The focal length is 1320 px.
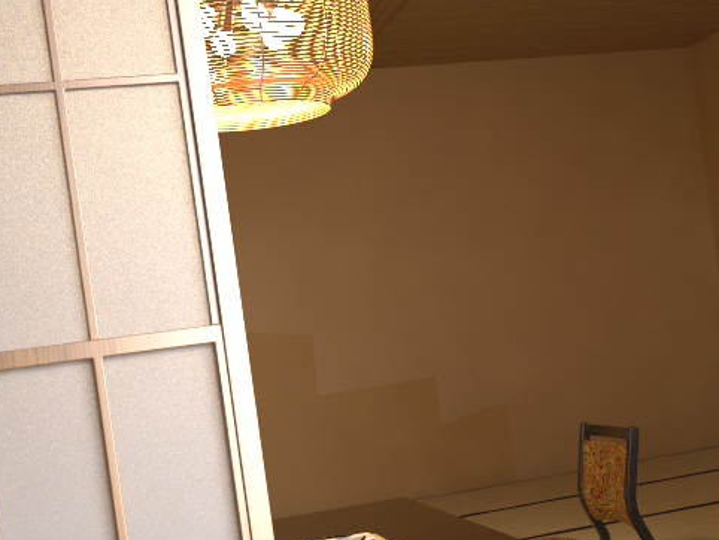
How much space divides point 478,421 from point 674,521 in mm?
2272

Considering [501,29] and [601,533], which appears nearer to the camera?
[601,533]

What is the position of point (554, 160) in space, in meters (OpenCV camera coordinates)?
(1.17, -0.66, 7.95)

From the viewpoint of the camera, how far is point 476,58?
7.81 meters

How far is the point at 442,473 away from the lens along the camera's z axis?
766cm

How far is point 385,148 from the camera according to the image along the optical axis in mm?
7740

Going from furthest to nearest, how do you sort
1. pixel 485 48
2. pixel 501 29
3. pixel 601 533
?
pixel 485 48
pixel 501 29
pixel 601 533

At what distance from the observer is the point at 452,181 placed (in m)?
7.81

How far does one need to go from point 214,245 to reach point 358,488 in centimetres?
615

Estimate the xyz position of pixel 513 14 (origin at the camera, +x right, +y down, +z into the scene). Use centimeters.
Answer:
(79, -130, 678)

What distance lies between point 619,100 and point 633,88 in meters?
0.12

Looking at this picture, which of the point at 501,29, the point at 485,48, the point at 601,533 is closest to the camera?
the point at 601,533

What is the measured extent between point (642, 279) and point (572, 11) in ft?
6.30

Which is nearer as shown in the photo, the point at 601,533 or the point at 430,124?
the point at 601,533

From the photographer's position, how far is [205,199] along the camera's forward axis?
1539 millimetres

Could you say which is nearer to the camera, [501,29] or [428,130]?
[501,29]

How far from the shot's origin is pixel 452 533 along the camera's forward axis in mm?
3904

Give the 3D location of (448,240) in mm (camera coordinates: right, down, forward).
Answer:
(521, -171, 7774)

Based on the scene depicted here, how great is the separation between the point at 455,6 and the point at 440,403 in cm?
238

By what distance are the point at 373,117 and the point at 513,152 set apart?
2.84ft

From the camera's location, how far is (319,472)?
24.7ft

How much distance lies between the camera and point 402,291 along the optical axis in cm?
769

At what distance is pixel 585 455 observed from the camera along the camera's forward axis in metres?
4.82
